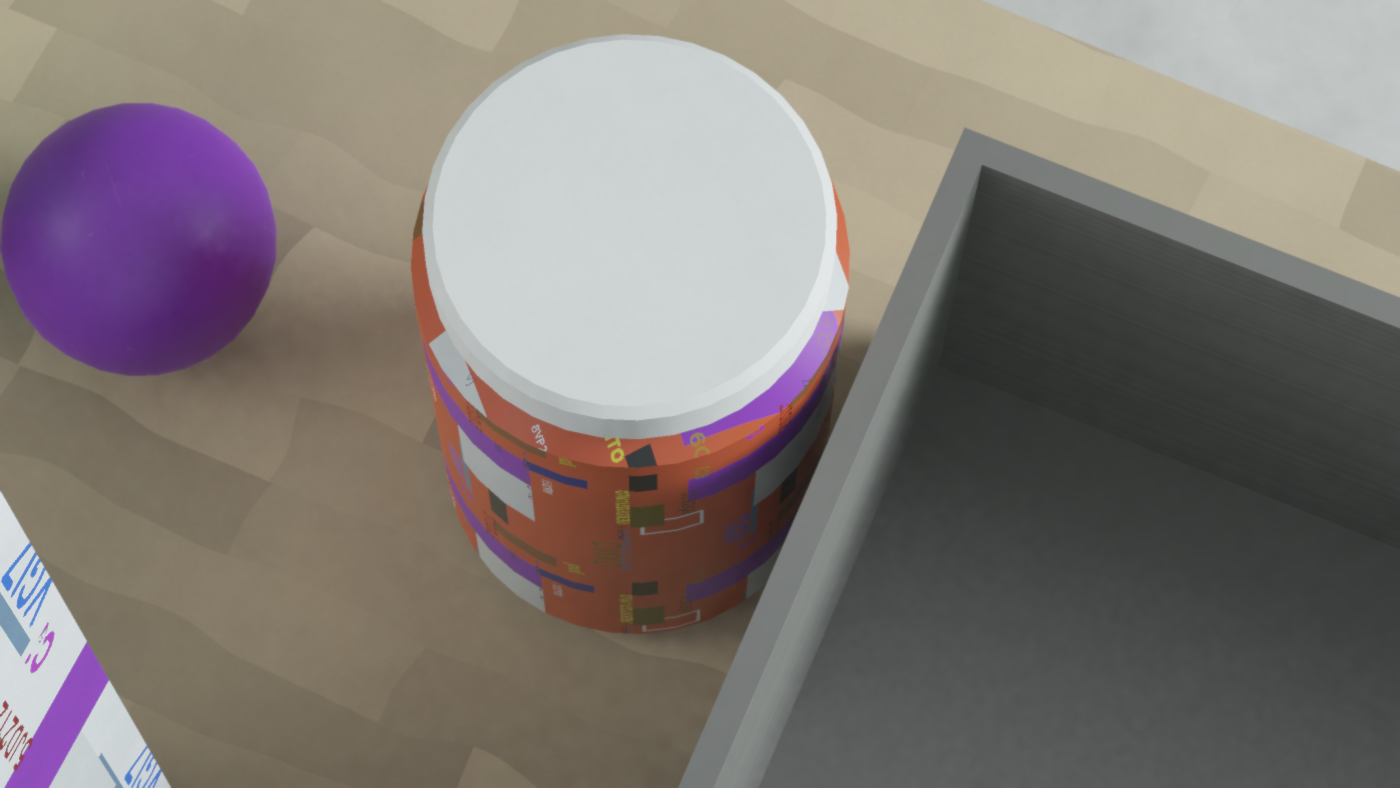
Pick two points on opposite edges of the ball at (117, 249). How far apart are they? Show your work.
True size ~ 5.8 cm
Edges: (17, 300), (261, 178)
Size in the image = sqrt((261 - 17)**2 + (300 - 178)**2) = 273 px
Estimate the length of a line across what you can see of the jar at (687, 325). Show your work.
True size ~ 8.1 cm
Edges: (426, 365), (846, 301)
Size in the image = sqrt((846 - 426)**2 + (365 - 301)**2) = 425 px
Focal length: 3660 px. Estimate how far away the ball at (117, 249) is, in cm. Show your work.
Distance from the camera = focal length * true size / size in the image = 3660 * 5.8 / 273 = 77.8 cm
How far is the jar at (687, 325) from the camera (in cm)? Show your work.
Distance from the camera = focal length * true size / size in the image = 3660 * 8.1 / 425 = 69.8 cm
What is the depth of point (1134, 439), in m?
0.809
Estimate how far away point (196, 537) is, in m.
0.805
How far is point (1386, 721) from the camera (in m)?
0.791
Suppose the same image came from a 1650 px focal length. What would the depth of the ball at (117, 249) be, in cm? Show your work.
Distance from the camera = focal length * true size / size in the image = 1650 * 5.8 / 273 = 35.1 cm
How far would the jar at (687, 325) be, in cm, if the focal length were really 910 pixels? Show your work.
Distance from the camera = focal length * true size / size in the image = 910 * 8.1 / 425 = 17.3 cm
